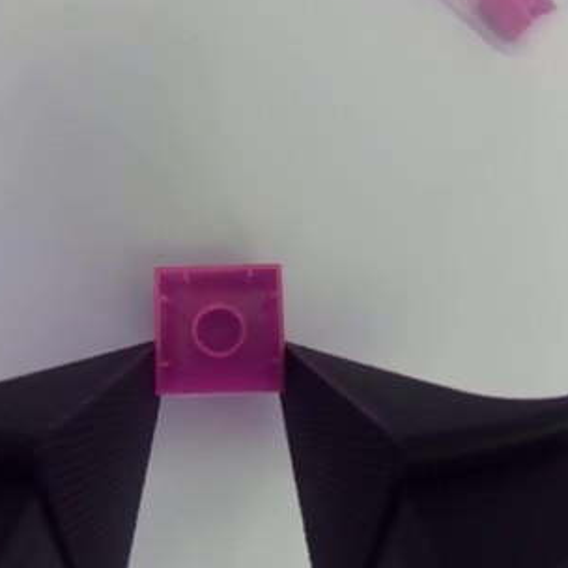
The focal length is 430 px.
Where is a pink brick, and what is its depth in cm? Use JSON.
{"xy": [219, 320], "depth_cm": 10.0}
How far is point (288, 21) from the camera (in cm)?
15.8
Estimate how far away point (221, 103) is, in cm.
14.6
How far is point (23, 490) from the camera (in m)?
0.036
